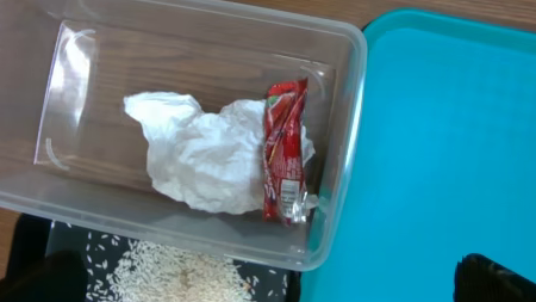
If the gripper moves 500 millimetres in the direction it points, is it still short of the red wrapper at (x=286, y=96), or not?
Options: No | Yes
No

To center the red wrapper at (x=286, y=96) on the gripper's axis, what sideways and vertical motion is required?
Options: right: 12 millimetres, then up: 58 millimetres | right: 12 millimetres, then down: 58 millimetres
right: 12 millimetres, then down: 58 millimetres

